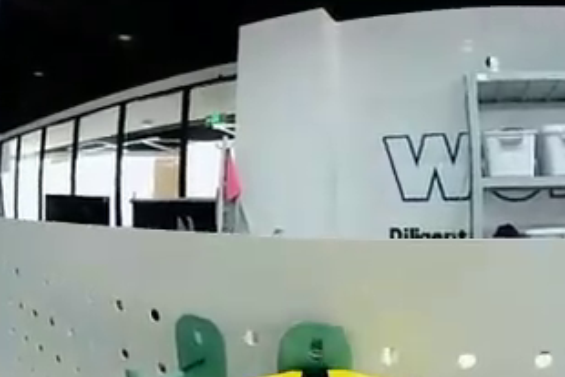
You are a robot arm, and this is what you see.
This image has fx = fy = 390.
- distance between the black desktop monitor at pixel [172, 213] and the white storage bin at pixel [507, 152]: 285 centimeters
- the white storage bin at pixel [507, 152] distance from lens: 180 centimeters
